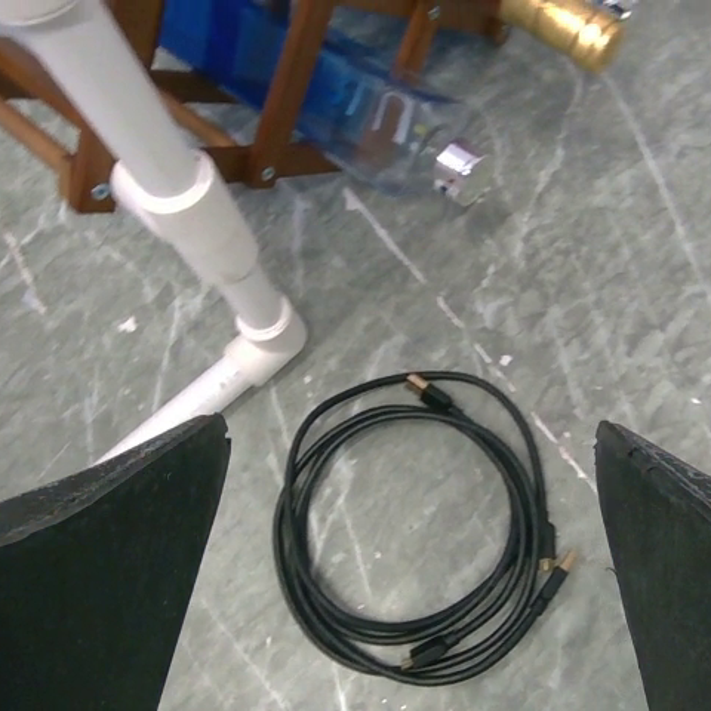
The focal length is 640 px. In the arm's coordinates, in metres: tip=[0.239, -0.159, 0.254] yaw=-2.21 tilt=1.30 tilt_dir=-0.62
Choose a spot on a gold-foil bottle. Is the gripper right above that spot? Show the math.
Gold-foil bottle: at (591, 30)
Going straight down, the gripper lands at: (453, 558)
Offset right in the picture ≈ 0.079 m
Offset up in the picture ≈ 0.248 m
Picture right, in the arm's axes = (cos(yaw), sin(yaw)) = (cos(-2.21), sin(-2.21)) = (-0.597, -0.803)
Picture up, in the arm's axes = (-sin(yaw), cos(yaw)) = (0.803, -0.597)
Move = offset right · picture right + offset up · picture up = 0.079 · (-0.597, -0.803) + 0.248 · (0.803, -0.597) = (0.152, -0.211) m
New position = tip + move = (0.239, -0.159) + (0.152, -0.211) = (0.391, -0.370) m
Distance to move = √(0.152² + (-0.211)²) = 0.260 m
Lined up (within 0.02 m)? 0.260 ≥ 0.02, so no
